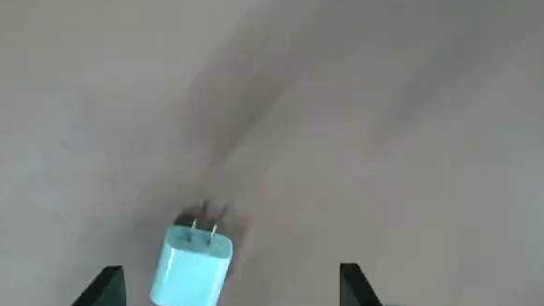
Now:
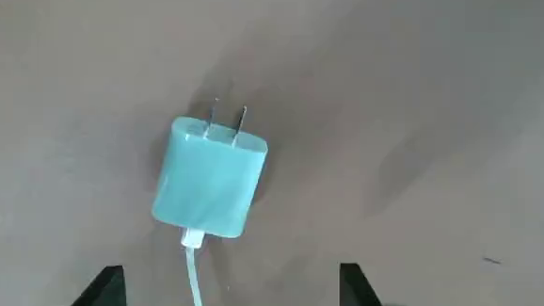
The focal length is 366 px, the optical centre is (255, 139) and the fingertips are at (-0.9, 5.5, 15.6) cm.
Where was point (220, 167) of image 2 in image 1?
[197, 271]
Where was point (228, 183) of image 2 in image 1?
[202, 281]
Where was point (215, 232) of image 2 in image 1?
out of view
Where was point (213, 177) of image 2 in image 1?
[193, 277]
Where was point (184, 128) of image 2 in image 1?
[174, 241]
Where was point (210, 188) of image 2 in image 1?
[191, 284]
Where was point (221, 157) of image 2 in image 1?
[198, 264]
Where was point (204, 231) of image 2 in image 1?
out of view
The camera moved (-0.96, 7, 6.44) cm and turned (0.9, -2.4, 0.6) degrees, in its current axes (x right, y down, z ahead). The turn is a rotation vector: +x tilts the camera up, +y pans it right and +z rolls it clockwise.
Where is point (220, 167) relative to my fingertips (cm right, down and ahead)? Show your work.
In image 1: (197, 271)
Lens distortion: small
Without the rotation = (197, 271) rotated by (-0.9, 2.4, -0.6) degrees = (214, 277)
Disparity in y = 277 - 167 = 110 px
Pixels from centre = 277 - 139 = 138 px
Depth = (focal length * move down - pixels from centre * move ahead) / disparity = (366 * 7 - 138 * 6.44) / 110 = (2562 - 888.72) / 110 = 1673.28 / 110 = 15.2 cm
Right of the camera = (x - centre x) * depth / focal length = (220 - 255) * 15.2 / 366 = -1.5 cm
Down from the camera = (y - centre y) * depth / focal length = (167 - 139) * 15.2 / 366 = 1.2 cm
Offset = (right, down, depth) - fingertips = (-1.5, 1.2, 15.2) - (-0.9, 5.5, 15.6) = (-0.6, -4.3, -0.4) cm
If I closed now, would that point be between the fingertips? no
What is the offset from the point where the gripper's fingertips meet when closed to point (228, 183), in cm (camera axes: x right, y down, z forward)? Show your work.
In image 1: (202, 281)
Lens distortion: small
Without the rotation = (202, 281) rotated by (-0.9, 2.4, -0.6) degrees = (219, 287)
Disparity in y = 287 - 183 = 104 px
Pixels from centre = 287 - 139 = 148 px
Depth = (focal length * move down - pixels from centre * move ahead) / disparity = (366 * 7 - 148 * 6.44) / 104 = (2562 - 953.12) / 104 = 1608.88 / 104 = 15.5 cm
Right of the camera = (x - centre x) * depth / focal length = (228 - 255) * 15.5 / 366 = -1.1 cm
Down from the camera = (y - centre y) * depth / focal length = (183 - 139) * 15.5 / 366 = 1.9 cm
Offset = (right, down, depth) - fingertips = (-1.1, 1.9, 15.5) - (-0.9, 5.5, 15.6) = (-0.2, -3.6, -0.1) cm
If I closed now, would that point be between the fingertips? no
